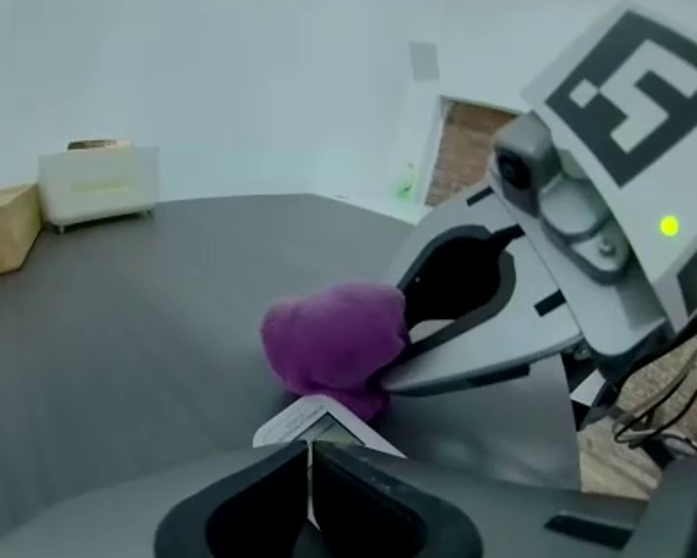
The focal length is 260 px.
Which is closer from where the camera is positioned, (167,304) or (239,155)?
(167,304)

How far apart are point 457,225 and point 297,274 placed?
21.3cm

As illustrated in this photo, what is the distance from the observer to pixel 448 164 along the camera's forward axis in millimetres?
1611

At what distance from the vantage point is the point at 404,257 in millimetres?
153

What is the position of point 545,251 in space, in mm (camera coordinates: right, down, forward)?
(78, -12, 97)

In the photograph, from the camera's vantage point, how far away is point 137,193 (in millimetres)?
376

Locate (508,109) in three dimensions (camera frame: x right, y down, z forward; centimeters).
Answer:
(89.3, -93.8, 128.5)

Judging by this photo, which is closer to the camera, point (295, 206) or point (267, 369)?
point (267, 369)

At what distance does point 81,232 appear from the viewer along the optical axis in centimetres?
30.0

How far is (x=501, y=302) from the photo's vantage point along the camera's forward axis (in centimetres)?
10.4

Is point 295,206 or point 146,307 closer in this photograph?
point 146,307

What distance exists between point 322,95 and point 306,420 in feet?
3.40

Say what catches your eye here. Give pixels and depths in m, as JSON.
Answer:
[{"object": "cloth", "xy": [334, 341], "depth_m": 0.110}, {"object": "remote", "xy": [330, 425], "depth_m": 0.119}]

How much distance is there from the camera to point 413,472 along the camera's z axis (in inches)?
2.81

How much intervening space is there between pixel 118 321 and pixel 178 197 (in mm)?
521

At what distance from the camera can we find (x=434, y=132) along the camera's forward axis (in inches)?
59.33

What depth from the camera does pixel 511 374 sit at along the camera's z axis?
0.334ft

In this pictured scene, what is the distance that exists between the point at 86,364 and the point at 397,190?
5.380 ft
